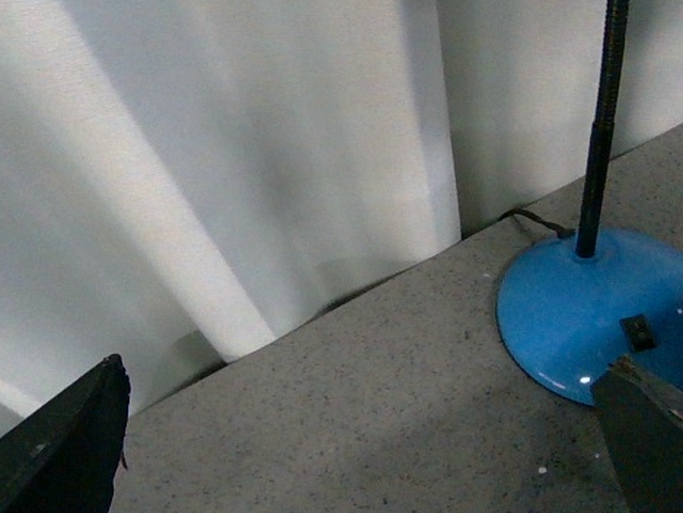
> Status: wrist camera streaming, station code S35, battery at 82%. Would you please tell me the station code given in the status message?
S35
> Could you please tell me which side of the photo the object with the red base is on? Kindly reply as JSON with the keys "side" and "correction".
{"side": "right", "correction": "The base is blue, not red."}
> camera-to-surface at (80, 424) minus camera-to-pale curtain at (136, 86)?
-7.5 inches
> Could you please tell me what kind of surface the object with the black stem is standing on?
A grey speckled surface
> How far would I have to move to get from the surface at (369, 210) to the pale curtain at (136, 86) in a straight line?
8.3 inches
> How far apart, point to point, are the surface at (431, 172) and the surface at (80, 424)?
13.8 inches
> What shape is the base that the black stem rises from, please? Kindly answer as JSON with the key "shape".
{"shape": "round"}
